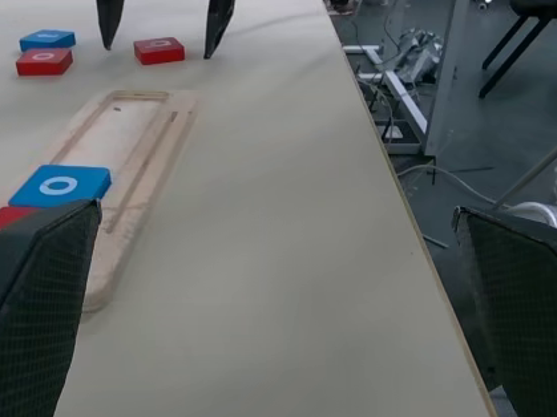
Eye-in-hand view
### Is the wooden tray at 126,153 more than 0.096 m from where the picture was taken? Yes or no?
Yes.

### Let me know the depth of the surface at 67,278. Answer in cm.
Around 8.2 cm.

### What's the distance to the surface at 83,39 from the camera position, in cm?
Around 38.1 cm.

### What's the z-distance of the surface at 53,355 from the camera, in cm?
Around 7.7 cm.

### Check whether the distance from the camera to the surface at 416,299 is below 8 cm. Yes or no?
No.

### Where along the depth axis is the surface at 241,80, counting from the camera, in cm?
Around 31.4 cm.

